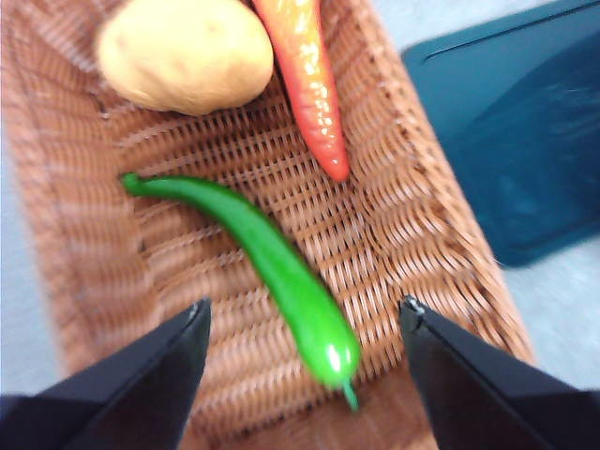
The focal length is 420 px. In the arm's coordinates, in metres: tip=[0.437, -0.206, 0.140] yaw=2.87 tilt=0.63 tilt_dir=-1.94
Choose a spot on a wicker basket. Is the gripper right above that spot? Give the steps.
Wicker basket: at (404, 234)
Going straight down, the gripper lands at: (296, 323)
Gap right in the image ~ 0.061 m
Gap up in the image ~ 0.047 m
Image right, in the arm's axes = (cos(yaw), sin(yaw)) = (cos(2.87), sin(2.87)) = (-0.963, 0.268)
Image up, in the arm's axes = (-sin(yaw), cos(yaw)) = (-0.268, -0.963)
Move = gap right * image right + gap up * image up = 0.061 * (-0.963, 0.268) + 0.047 * (-0.268, -0.963) = (-0.071, -0.029) m
Target = tip + move = (0.437, -0.206) + (-0.071, -0.029) = (0.366, -0.235) m
Length of the move = sqrt((-0.071)**2 + (-0.029)**2) = 0.077 m
Lined up (within 0.02 m)? 0.077 >= 0.02, so no
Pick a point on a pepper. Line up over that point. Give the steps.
Pepper: at (281, 266)
Going straight down, the gripper lands at: (296, 323)
Gap right in the image ~ -0.008 m
Gap up in the image ~ 0.028 m
Image right, in the arm's axes = (cos(yaw), sin(yaw)) = (cos(2.87), sin(2.87)) = (-0.963, 0.268)
Image up, in the arm's axes = (-sin(yaw), cos(yaw)) = (-0.268, -0.963)
Move = gap right * image right + gap up * image up = -0.008 * (-0.963, 0.268) + 0.028 * (-0.268, -0.963) = (0.000, -0.029) m
Target = tip + move = (0.437, -0.206) + (0.000, -0.029) = (0.437, -0.235) m
Length of the move = sqrt(0.000**2 + (-0.029)**2) = 0.029 m
Lined up before the move (within 0.02 m)? 0.029 >= 0.02, so no
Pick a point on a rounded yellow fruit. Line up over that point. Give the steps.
Rounded yellow fruit: at (183, 55)
Going straight down, the gripper lands at: (296, 323)
Gap right in the image ~ -0.058 m
Gap up in the image ~ 0.131 m
Image right, in the arm's axes = (cos(yaw), sin(yaw)) = (cos(2.87), sin(2.87)) = (-0.963, 0.268)
Image up, in the arm's axes = (-sin(yaw), cos(yaw)) = (-0.268, -0.963)
Move = gap right * image right + gap up * image up = -0.058 * (-0.963, 0.268) + 0.131 * (-0.268, -0.963) = (0.021, -0.142) m
Target = tip + move = (0.437, -0.206) + (0.021, -0.142) = (0.458, -0.348) m
Length of the move = sqrt(0.021**2 + (-0.142)**2) = 0.144 m
Lined up before the move (within 0.02 m)? 0.144 >= 0.02, so no
